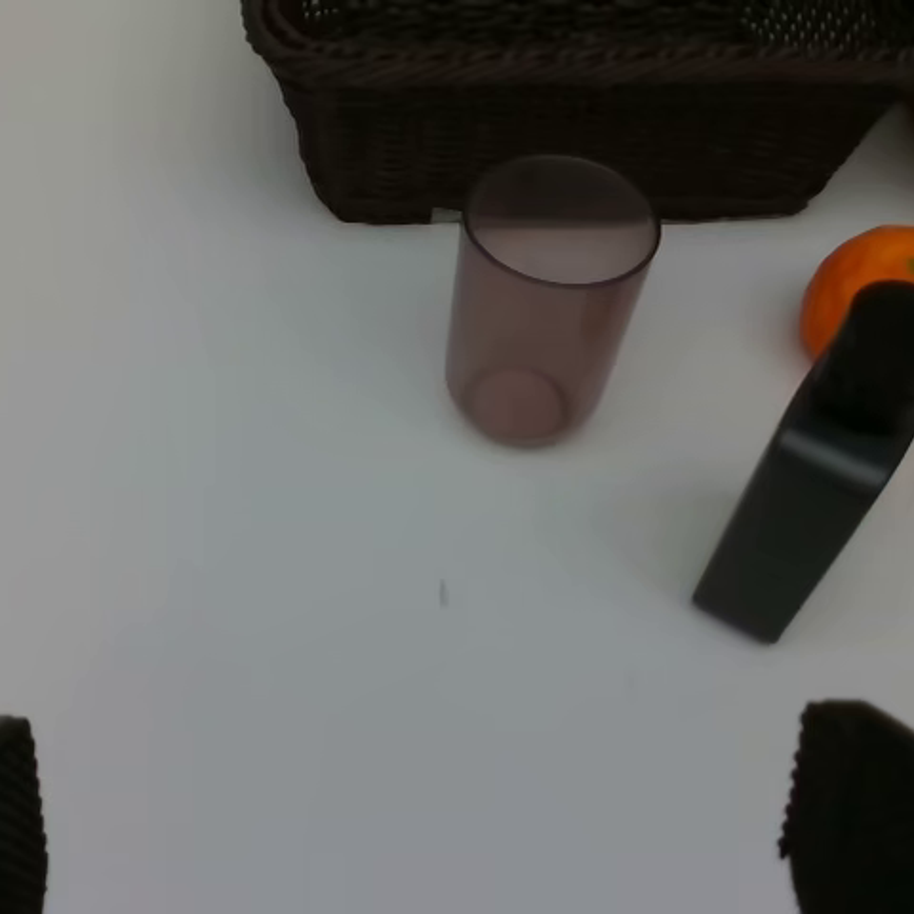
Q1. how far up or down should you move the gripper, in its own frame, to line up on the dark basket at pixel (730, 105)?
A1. up by 2.5 centimetres

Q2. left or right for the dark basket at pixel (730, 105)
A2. right

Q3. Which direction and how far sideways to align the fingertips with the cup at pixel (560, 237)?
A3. right by 6.1 centimetres

